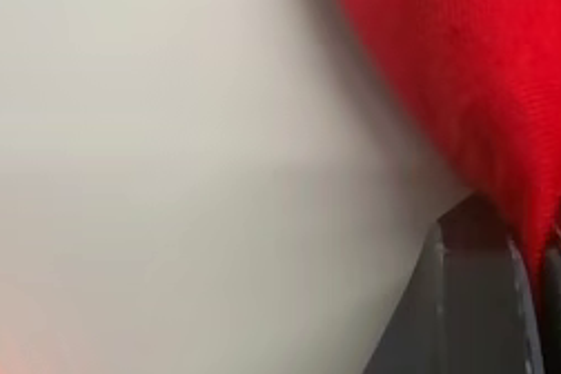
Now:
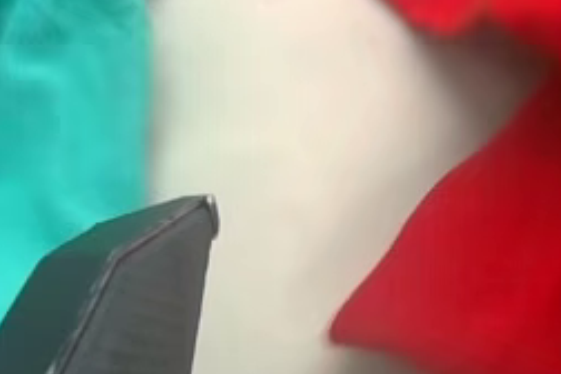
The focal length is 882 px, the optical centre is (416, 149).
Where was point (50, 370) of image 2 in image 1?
on the gripper
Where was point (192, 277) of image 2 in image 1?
on the gripper
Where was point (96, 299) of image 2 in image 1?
on the gripper
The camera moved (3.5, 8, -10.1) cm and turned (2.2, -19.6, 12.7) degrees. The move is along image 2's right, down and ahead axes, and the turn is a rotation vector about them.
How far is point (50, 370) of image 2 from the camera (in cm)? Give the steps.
Match in image 1: it moves with the camera, so can't triangulate
Estimated depth: about 6.2 cm
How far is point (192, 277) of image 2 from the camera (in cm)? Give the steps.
Match in image 1: it moves with the camera, so can't triangulate
Estimated depth: about 9.4 cm
